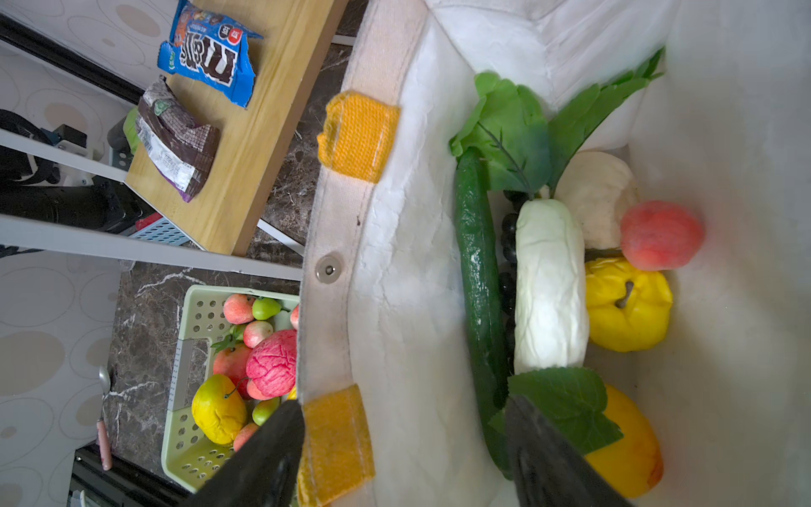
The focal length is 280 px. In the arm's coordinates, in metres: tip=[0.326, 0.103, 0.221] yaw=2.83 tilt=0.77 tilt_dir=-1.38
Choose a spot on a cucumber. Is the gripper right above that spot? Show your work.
Cucumber: at (474, 219)
Where the gripper would land: (478, 352)
Offset right in the picture ≈ 0.008 m
Offset up in the picture ≈ 0.089 m
Picture right, in the arm's axes = (cos(yaw), sin(yaw)) = (cos(2.83), sin(2.83)) = (-0.952, 0.307)
Picture up, in the arm's axes = (-sin(yaw), cos(yaw)) = (-0.307, -0.952)
Move = offset right * picture right + offset up * picture up = 0.008 * (-0.952, 0.307) + 0.089 * (-0.307, -0.952) = (-0.035, -0.082) m
Target = tip + move = (0.326, 0.103) + (-0.035, -0.082) = (0.291, 0.021) m
Length of the move = sqrt((-0.035)^2 + (-0.082)^2) = 0.089 m
Lined up (within 0.02 m)? 0.089 >= 0.02, so no
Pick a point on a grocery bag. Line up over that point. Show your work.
Grocery bag: at (725, 462)
Where the gripper would land: (478, 352)
Offset right in the picture ≈ 0.126 m
Offset up in the picture ≈ -0.043 m
Picture right, in the arm's axes = (cos(yaw), sin(yaw)) = (cos(2.83), sin(2.83)) = (-0.952, 0.307)
Picture up, in the arm's axes = (-sin(yaw), cos(yaw)) = (-0.307, -0.952)
Move = offset right * picture right + offset up * picture up = 0.126 * (-0.952, 0.307) + (-0.043) * (-0.307, -0.952) = (-0.107, 0.080) m
Target = tip + move = (0.326, 0.103) + (-0.107, 0.080) = (0.219, 0.183) m
Length of the move = sqrt((-0.107)^2 + 0.080^2) = 0.134 m
Lined up to begin with (within 0.02 m)? 0.134 >= 0.02, so no
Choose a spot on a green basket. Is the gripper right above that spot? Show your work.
Green basket: at (192, 458)
Where the gripper would land: (478, 352)
Offset right in the picture ≈ -0.358 m
Offset up in the picture ≈ -0.138 m
Picture right, in the arm's axes = (cos(yaw), sin(yaw)) = (cos(2.83), sin(2.83)) = (-0.952, 0.307)
Picture up, in the arm's axes = (-sin(yaw), cos(yaw)) = (-0.307, -0.952)
Move = offset right * picture right + offset up * picture up = -0.358 * (-0.952, 0.307) + (-0.138) * (-0.307, -0.952) = (0.383, 0.021) m
Target = tip + move = (0.326, 0.103) + (0.383, 0.021) = (0.709, 0.124) m
Length of the move = sqrt(0.383^2 + 0.021^2) = 0.384 m
Lined up (within 0.02 m)? 0.384 >= 0.02, so no
